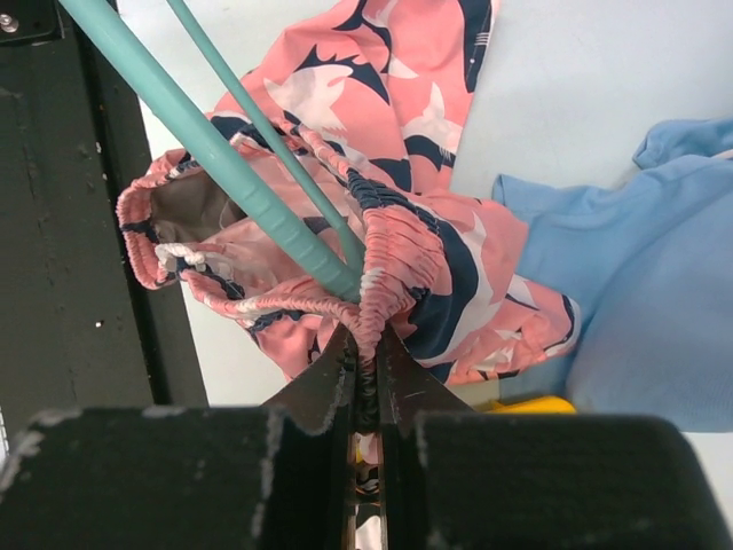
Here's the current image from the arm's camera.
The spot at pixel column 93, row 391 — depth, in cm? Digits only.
37.3

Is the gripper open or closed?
Closed on the fabric

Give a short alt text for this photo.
A black gripper pinches the gathered edge of a pink, navy and white patterned garment beside teal rods and blue fabric.

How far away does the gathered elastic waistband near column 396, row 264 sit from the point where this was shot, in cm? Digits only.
13.2

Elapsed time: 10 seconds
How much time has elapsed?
10 seconds

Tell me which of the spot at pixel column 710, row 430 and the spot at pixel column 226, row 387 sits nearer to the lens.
spot at pixel column 710, row 430

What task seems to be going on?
The gripper seems to be handling a patterned garment together with a teal hanger, perhaps to hang it up.

